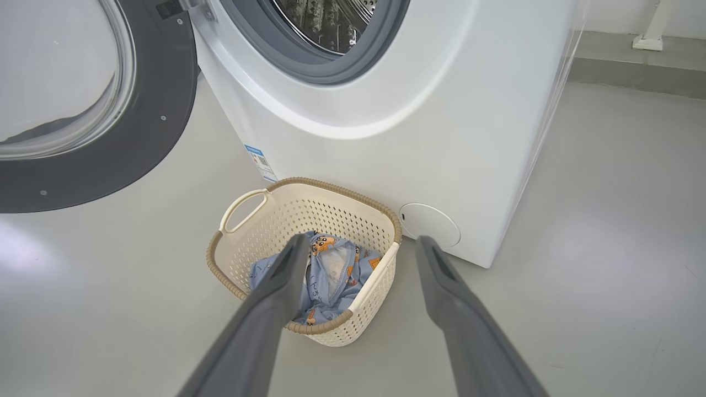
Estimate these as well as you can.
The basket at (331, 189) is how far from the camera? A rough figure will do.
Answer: 49cm
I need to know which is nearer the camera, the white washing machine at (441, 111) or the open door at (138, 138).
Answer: The white washing machine
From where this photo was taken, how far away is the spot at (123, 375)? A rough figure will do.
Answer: 44cm
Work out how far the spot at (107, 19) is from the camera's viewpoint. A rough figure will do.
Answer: 34cm
